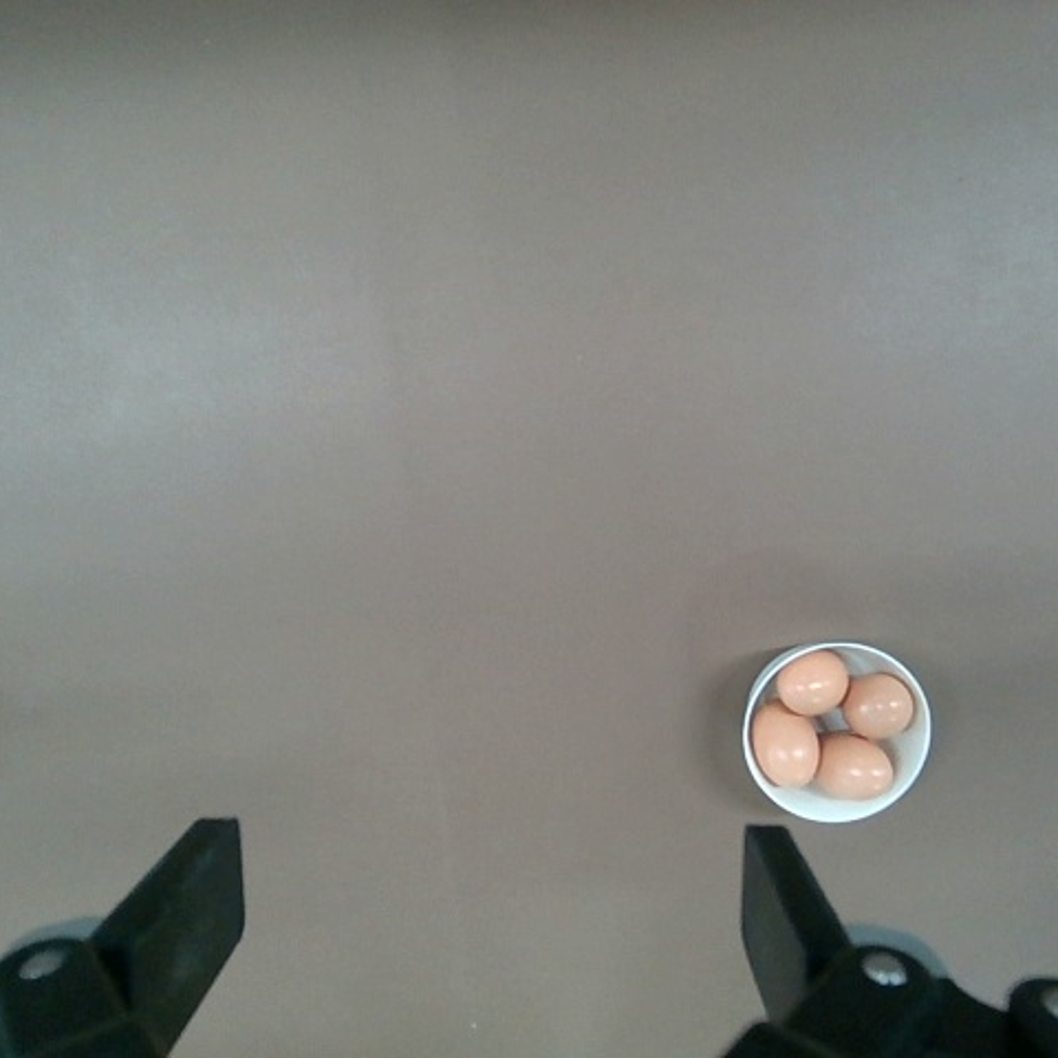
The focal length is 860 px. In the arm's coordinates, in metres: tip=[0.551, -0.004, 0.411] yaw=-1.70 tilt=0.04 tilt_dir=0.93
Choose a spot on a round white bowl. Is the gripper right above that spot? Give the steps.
Round white bowl: at (838, 812)
Spot straight below the gripper: (555, 562)
Error right in the picture ≈ 0.181 m
Error up in the picture ≈ -0.158 m
Picture right, in the arm's axes = (cos(yaw), sin(yaw)) = (cos(-1.70), sin(-1.70)) = (-0.129, -0.992)
Picture up, in the arm's axes = (-sin(yaw), cos(yaw)) = (0.992, -0.129)
Move = error right × picture right + error up × picture up = 0.181 × (-0.129, -0.992) + (-0.158) × (0.992, -0.129) = (-0.180, -0.159) m
Goal = tip + move = (0.551, -0.004) + (-0.180, -0.159) = (0.371, -0.163) m
Distance to move = √((-0.180)² + (-0.159)²) = 0.240 m
Lined up (within 0.02 m)? 0.240 ≥ 0.02, so no
